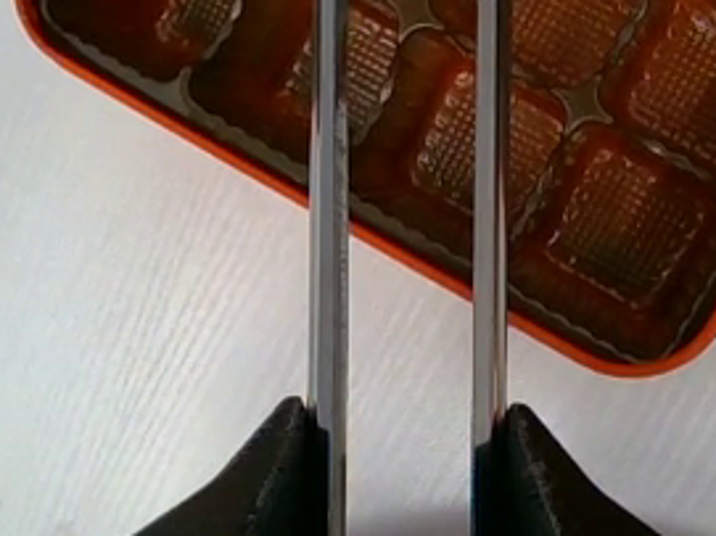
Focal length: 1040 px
Query: Identify whichever of the point at (595, 532) and the point at (635, 225) lies farther from the camera.
Result: Looking at the point at (595, 532) and the point at (635, 225), the one further back is the point at (635, 225).
Query: Quick one: depth of the point at (225, 236) in mm?
Result: The distance from the camera to the point at (225, 236) is 302 millimetres.
Query: Estimate the distance that separates the point at (429, 167) and the point at (603, 244). Report lengths in mm.
Result: A straight line from the point at (429, 167) to the point at (603, 244) would be 50 millimetres long.
Query: depth from camera for the point at (688, 180)
Report lengths in mm.
Result: From the lens, the point at (688, 180) is about 258 millimetres away.
